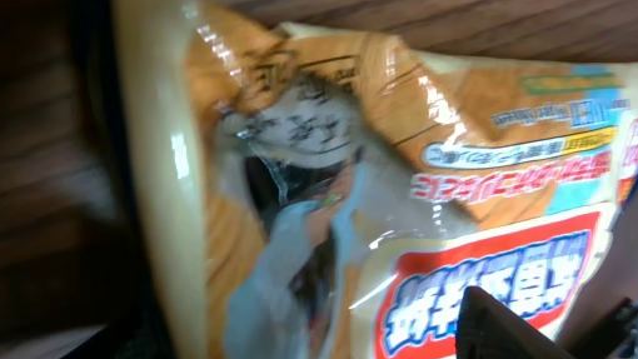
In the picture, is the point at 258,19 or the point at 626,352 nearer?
the point at 258,19

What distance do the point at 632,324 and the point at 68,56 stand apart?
2.109ft

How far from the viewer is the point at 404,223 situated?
95mm

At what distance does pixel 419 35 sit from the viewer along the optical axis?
0.314ft

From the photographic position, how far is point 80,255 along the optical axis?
0.077m

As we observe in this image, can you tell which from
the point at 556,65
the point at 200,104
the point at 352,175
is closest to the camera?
the point at 200,104

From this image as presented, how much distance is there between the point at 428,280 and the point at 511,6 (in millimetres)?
77

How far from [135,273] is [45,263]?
0.017m

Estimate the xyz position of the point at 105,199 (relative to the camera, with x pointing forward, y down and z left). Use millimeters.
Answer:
(74, 4, 39)

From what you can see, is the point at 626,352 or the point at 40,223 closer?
the point at 40,223

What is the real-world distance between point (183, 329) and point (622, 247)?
0.382 metres

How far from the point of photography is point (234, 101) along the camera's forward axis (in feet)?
0.207

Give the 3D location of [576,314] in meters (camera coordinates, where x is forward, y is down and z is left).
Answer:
(0.370, 0.121, -0.231)

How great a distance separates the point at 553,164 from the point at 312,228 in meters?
0.073

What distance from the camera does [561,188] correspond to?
0.384 feet

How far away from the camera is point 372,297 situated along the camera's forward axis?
0.331 ft

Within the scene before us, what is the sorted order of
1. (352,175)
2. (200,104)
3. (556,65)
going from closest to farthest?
1. (200,104)
2. (352,175)
3. (556,65)

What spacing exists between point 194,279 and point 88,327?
0.123ft

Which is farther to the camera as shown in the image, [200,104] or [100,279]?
[100,279]

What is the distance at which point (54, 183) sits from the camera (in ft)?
0.222

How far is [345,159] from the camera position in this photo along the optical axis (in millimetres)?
78

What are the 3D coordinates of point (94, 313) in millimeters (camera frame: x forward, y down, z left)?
(86, 29, 48)

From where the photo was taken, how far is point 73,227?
7.4 centimetres
